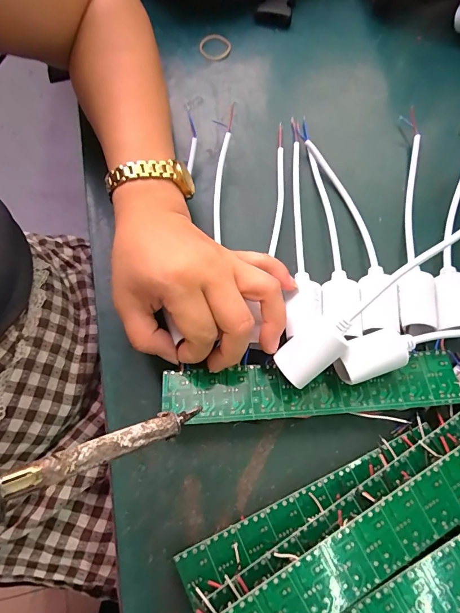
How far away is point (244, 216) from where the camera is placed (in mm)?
319

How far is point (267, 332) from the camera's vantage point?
0.243m

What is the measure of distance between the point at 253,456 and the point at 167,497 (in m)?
0.064

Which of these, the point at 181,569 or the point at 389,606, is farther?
the point at 181,569

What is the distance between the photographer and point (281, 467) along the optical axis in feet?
0.832

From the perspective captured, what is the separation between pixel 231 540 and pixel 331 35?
46.4 cm

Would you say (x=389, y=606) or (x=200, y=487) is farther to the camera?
(x=200, y=487)

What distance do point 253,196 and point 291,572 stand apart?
0.273 meters

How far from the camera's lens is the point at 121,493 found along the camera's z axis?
24.7 cm

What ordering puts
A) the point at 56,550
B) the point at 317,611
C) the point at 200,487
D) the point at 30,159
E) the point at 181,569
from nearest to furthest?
the point at 317,611 < the point at 181,569 < the point at 200,487 < the point at 56,550 < the point at 30,159

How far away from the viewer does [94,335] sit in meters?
0.358

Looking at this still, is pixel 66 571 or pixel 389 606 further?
pixel 66 571

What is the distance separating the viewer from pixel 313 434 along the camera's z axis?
0.260 metres

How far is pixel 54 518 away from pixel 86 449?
8.53 inches

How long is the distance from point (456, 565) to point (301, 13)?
0.495 meters

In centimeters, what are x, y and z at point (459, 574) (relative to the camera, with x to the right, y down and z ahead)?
(12.7, 14.8, 20.3)

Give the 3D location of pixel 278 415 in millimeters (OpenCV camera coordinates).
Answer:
(33, 74, 249)

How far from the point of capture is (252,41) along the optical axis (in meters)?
0.384

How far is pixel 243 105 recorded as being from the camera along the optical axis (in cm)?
35.5

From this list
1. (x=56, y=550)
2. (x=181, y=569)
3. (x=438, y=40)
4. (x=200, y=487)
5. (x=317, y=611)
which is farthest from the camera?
(x=438, y=40)

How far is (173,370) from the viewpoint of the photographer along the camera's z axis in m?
0.263

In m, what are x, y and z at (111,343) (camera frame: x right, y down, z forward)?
(-0.092, 0.029, 0.284)

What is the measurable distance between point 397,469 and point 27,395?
0.954 ft
